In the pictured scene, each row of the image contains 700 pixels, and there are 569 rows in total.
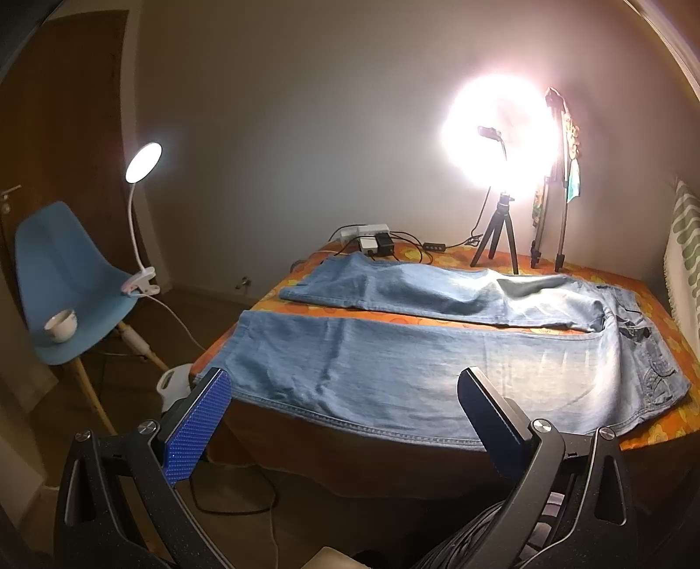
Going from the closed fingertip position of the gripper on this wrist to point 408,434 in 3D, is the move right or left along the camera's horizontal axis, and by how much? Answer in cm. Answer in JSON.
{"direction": "right", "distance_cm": 7.1}

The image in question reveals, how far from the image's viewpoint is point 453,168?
631 mm

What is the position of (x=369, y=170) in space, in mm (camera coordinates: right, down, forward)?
(69, -348, 718)

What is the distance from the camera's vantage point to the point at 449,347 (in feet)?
1.253

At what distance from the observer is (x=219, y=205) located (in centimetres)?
97.1

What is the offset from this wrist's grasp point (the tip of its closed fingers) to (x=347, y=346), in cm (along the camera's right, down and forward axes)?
(0.2, 5.3, 27.2)

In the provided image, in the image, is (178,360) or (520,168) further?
(178,360)

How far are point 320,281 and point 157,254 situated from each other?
1310mm

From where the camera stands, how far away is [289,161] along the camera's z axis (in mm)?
781

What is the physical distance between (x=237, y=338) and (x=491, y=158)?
66.2cm

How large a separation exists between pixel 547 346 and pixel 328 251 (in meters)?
0.635

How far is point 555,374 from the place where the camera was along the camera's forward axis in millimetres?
292

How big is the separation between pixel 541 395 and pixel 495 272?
1.143ft

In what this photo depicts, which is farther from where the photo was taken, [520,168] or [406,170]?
[406,170]

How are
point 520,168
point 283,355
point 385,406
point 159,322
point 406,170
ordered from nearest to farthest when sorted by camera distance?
point 385,406 < point 283,355 < point 520,168 < point 406,170 < point 159,322

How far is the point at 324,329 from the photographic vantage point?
1.457ft

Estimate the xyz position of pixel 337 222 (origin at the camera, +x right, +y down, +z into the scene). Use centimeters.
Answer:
(-2.9, -21.8, 84.5)

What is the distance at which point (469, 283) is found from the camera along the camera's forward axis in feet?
1.656

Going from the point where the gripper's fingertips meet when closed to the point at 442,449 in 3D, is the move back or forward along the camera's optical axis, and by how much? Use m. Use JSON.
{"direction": "forward", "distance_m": 0.111}

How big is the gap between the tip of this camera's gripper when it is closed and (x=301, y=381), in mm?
247

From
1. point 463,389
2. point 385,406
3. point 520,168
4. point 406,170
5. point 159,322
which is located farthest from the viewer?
point 159,322

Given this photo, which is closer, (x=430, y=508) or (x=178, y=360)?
(x=430, y=508)

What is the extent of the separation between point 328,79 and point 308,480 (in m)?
1.061

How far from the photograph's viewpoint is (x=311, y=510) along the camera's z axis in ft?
1.431

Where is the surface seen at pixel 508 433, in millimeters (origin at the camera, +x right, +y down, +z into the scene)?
(51, 45, 63)

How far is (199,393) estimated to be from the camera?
83 mm

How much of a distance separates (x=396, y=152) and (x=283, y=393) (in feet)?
2.158
